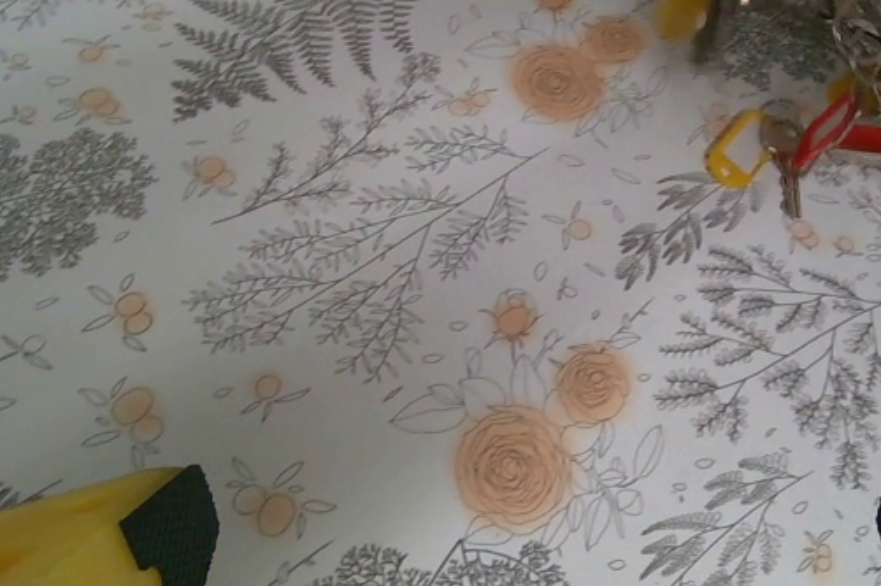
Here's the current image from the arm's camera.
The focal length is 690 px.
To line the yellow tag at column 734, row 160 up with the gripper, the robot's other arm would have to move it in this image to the left.
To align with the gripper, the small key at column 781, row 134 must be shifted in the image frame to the left.
